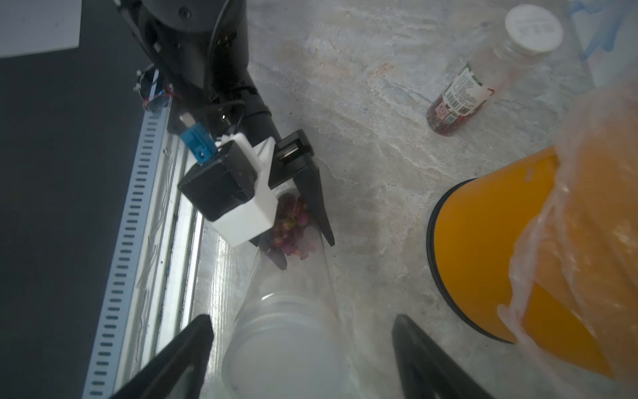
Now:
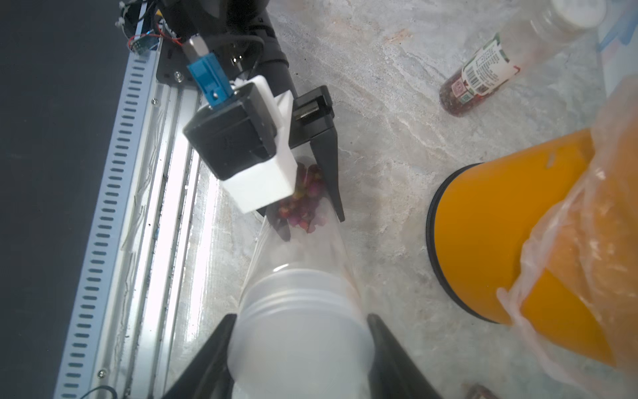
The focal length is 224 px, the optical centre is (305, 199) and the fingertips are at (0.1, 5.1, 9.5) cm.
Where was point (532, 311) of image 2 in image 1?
[533, 328]
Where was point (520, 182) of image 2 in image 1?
[503, 197]
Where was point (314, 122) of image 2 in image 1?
[295, 161]
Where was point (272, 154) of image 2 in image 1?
[250, 196]
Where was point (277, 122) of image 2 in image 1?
[257, 168]
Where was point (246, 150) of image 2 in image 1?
[229, 195]
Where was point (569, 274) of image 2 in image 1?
[557, 287]
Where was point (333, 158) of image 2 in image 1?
[317, 190]
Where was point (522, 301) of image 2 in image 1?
[521, 317]
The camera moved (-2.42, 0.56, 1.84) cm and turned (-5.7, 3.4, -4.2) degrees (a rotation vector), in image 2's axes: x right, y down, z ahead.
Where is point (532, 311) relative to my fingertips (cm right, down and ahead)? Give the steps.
Match in image 1: (533, 328)
Lens distortion: small
Without the rotation = (533, 328) rotated by (5.7, -3.4, 4.2) degrees = (489, 308)
Parallax in x = 489 - 532 = -43 px
Pixels from centre = 489 - 305 = 184 px
Depth = (focal length * move right - pixels from centre * move ahead) / parallax = (224 * (-2.42) - 184 * 1.84) / (-43) = (-542.08 - 338.56) / (-43) = -880.64 / (-43) = 20.5 cm
Right of the camera ~ 20.9 cm
Down from the camera ~ 9.6 cm
Offset = (right, down, depth) - fingertips = (20.9, 9.6, 20.5) - (0.1, 5.1, 9.5) = (20.8, 4.5, 11.0) cm
Is that point where the fingertips would close? no
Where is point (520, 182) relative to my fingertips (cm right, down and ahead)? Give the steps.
Match in image 1: (503, 197)
Lens distortion: small
Without the rotation = (503, 197) rotated by (5.7, -3.4, 4.2) degrees = (481, 189)
Parallax in x = 481 - 520 = -39 px
Pixels from centre = 481 - 305 = 176 px
Depth = (focal length * move right - pixels from centre * move ahead) / parallax = (224 * (-2.42) - 176 * 1.84) / (-39) = (-542.08 - 323.84) / (-39) = -865.92 / (-39) = 22.2 cm
Right of the camera = (x - centre x) * depth / focal length = (520 - 305) * 22.2 / 224 = 21.3 cm
Down from the camera = (y - centre y) * depth / focal length = (182 - 199) * 22.2 / 224 = -1.7 cm
Offset = (right, down, depth) - fingertips = (21.3, -1.7, 22.2) - (0.1, 5.1, 9.5) = (21.2, -6.8, 12.7) cm
Is that point where the fingertips would close? no
